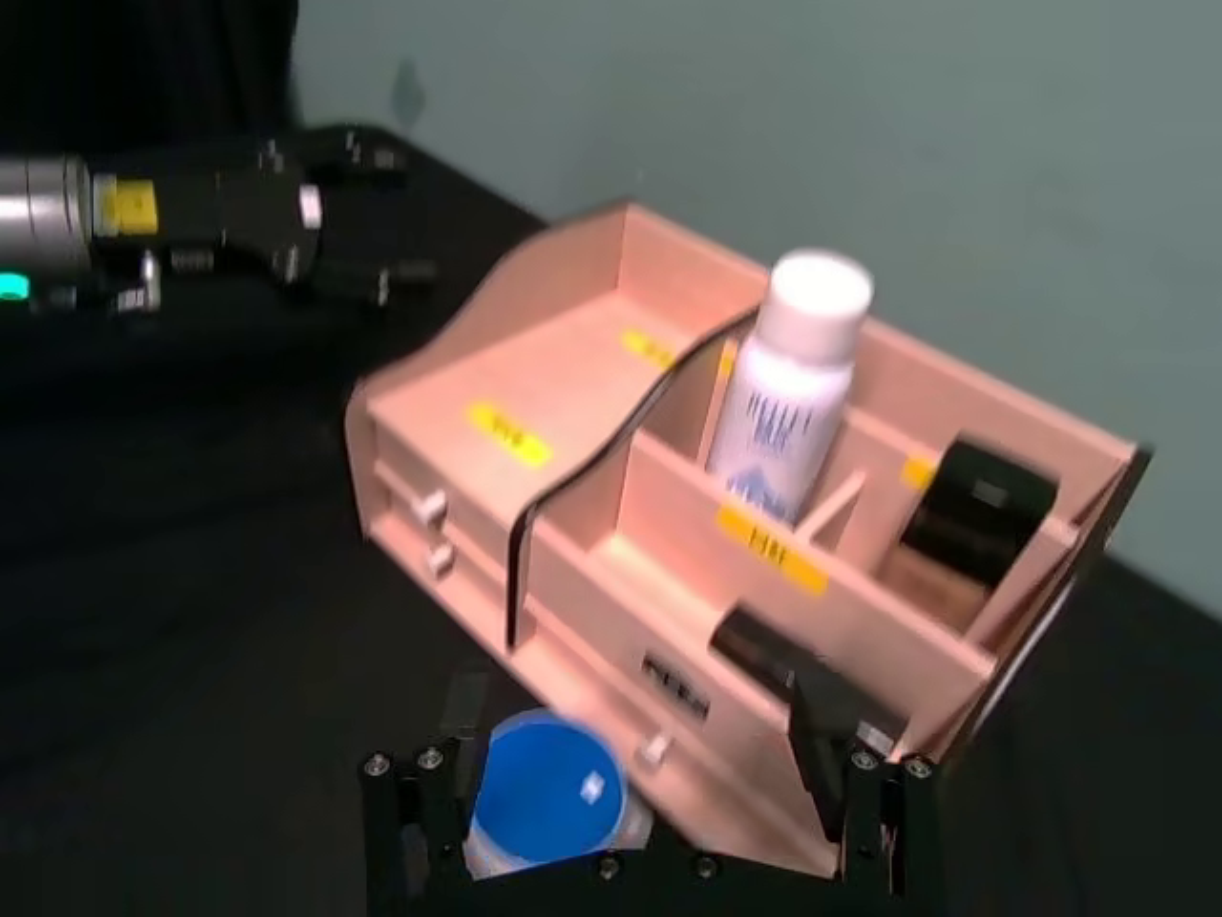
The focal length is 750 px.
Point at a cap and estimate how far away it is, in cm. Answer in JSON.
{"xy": [816, 300], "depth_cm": 24.5}
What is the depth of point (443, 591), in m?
0.367
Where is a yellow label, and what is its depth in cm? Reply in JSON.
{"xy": [749, 533], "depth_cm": 29.1}
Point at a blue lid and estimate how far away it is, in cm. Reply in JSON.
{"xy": [548, 803], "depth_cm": 24.6}
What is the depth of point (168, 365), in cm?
48.1
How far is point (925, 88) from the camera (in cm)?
43.1
